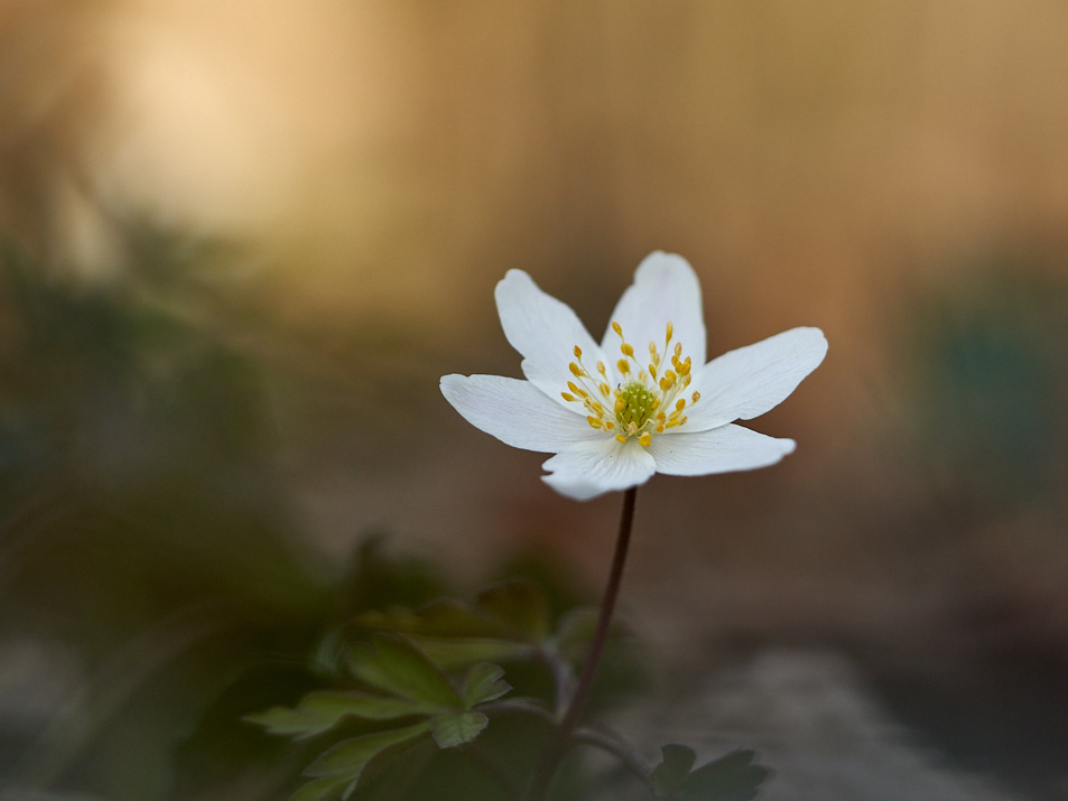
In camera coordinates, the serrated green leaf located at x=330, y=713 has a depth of 115 mm.
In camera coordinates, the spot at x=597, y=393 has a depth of 128 mm.
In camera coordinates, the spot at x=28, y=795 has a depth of 134 mm.
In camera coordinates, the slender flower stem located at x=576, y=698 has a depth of 112 mm.
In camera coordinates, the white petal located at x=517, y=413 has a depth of 122 mm.
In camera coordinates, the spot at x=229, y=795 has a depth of 134 mm.
